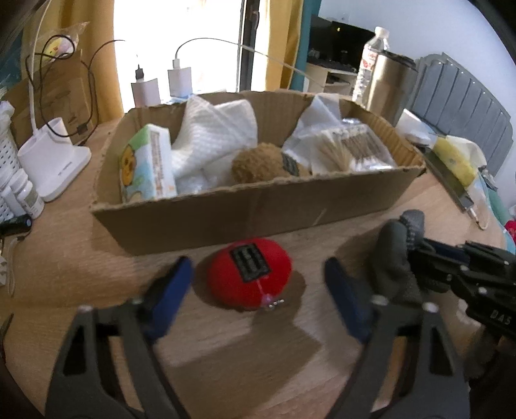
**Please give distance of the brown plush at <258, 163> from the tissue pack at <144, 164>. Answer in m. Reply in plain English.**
The real-world distance between the brown plush at <258, 163> and the tissue pack at <144, 164> is approximately 0.074 meters.

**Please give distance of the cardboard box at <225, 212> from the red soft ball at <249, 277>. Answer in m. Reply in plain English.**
The real-world distance between the cardboard box at <225, 212> and the red soft ball at <249, 277> is approximately 0.037 meters.

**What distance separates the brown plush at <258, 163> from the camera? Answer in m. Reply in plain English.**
The brown plush at <258, 163> sits 0.133 meters from the camera.

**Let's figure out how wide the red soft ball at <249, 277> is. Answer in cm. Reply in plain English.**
A grasp on the red soft ball at <249, 277> requires a jaw opening of about 4.8 centimeters.

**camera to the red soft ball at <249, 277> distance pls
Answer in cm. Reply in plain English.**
The camera is separated from the red soft ball at <249, 277> by 10.1 centimeters.

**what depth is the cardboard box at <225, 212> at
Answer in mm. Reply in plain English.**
The cardboard box at <225, 212> has a depth from the camera of 103 millimeters.

